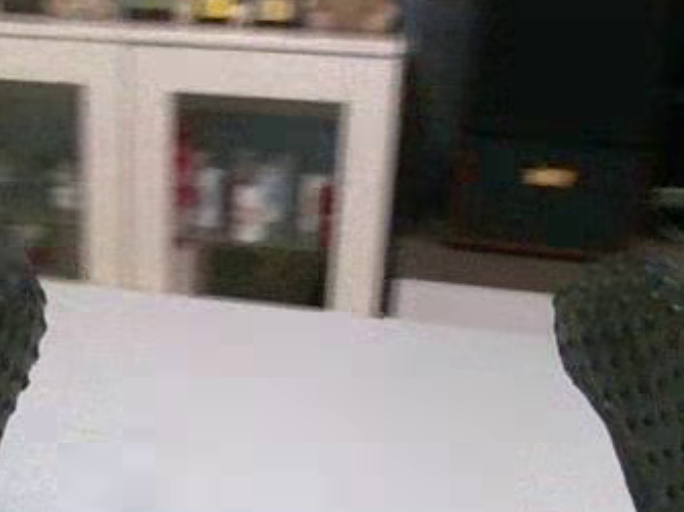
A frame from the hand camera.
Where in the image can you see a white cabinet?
(152, 166)

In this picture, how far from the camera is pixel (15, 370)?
approximately 93 mm

